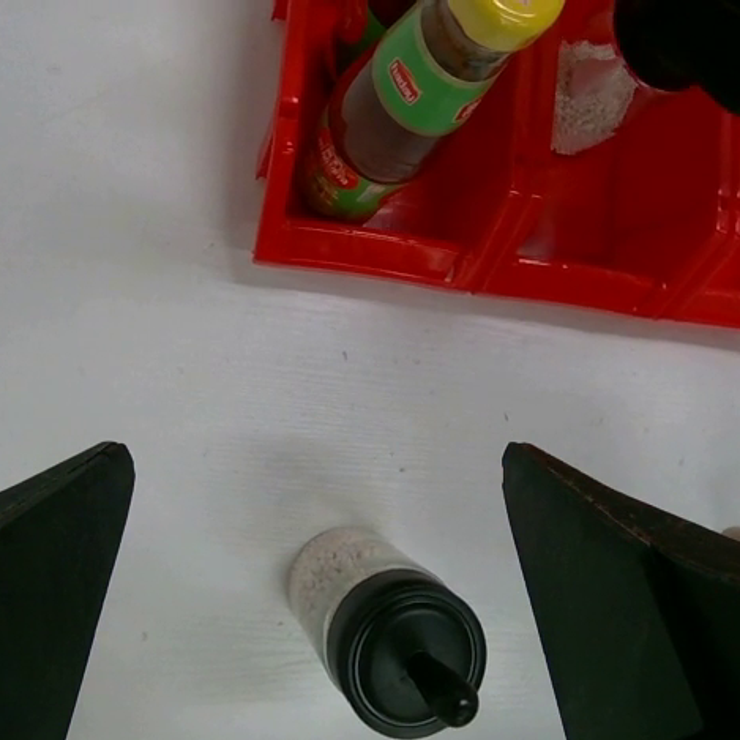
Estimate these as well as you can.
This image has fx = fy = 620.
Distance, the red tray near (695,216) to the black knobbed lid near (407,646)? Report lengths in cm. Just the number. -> 27.1
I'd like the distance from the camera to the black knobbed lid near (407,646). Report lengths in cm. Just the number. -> 23.3
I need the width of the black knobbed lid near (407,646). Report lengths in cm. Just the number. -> 5.9
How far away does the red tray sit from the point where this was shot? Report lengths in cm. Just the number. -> 33.1
